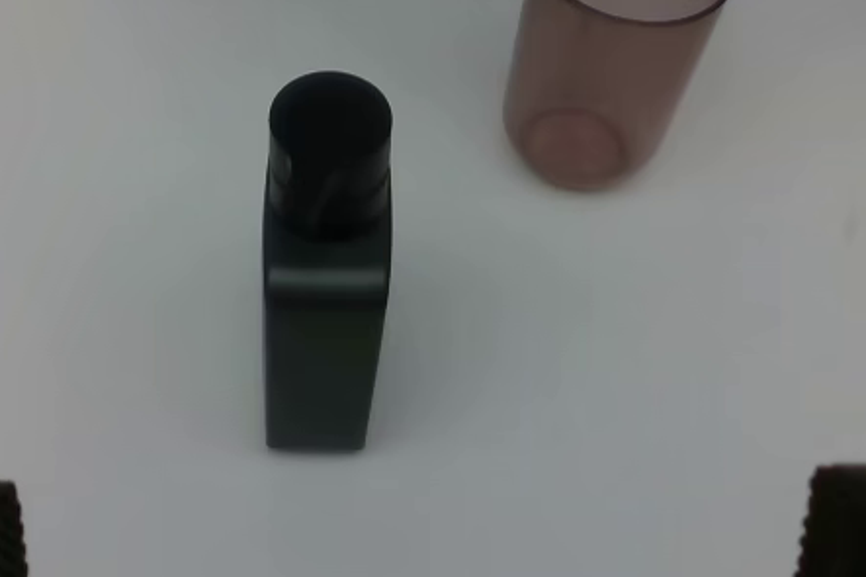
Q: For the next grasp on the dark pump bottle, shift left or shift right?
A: Left
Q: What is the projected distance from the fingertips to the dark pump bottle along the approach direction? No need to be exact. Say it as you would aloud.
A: Sixteen centimetres
